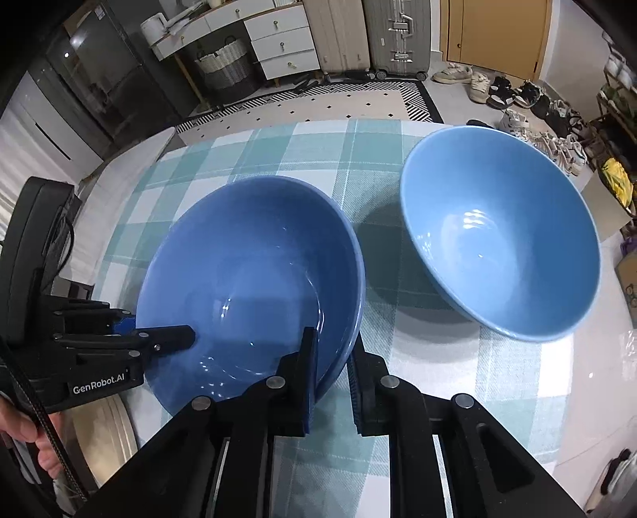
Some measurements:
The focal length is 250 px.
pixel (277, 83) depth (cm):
118.1
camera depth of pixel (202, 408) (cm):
6.4
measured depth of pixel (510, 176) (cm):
16.0
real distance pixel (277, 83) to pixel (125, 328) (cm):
166.3
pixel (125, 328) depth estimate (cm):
13.0
